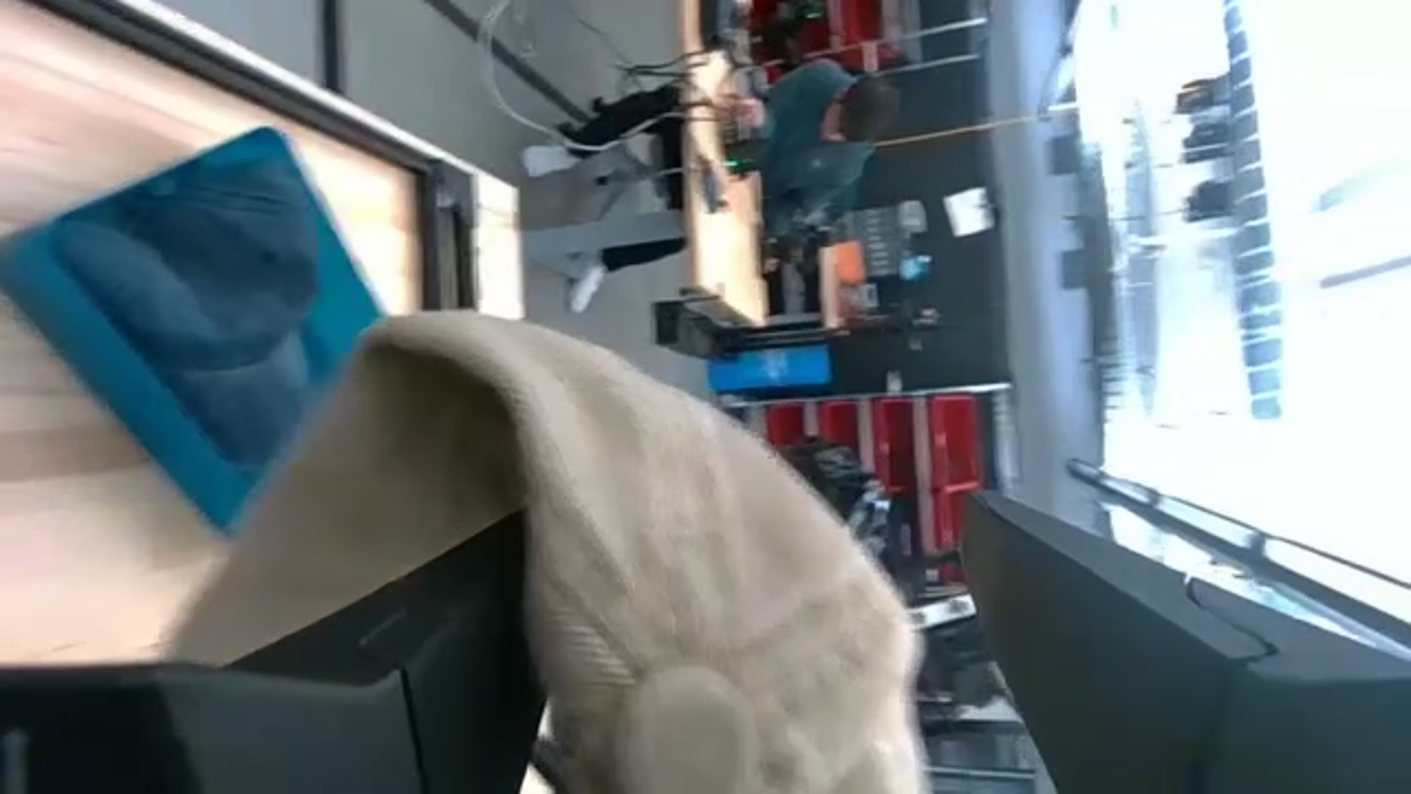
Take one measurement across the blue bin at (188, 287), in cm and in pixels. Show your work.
True size ≈ 18.7 cm
Edges: (102, 395), (320, 202)
Size in the image = √((320 − 102)² + (395 − 202)²) = 291 px
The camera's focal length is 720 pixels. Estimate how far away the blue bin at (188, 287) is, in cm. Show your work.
Depth = focal length × true size / size in the image = 720 × 18.7 / 291 = 46.3 cm
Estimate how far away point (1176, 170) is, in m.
3.867
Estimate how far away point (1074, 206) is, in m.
4.862
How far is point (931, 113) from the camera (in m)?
5.040
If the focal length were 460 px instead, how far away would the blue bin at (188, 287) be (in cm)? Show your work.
Depth = focal length × true size / size in the image = 460 × 18.7 / 291 = 29.6 cm
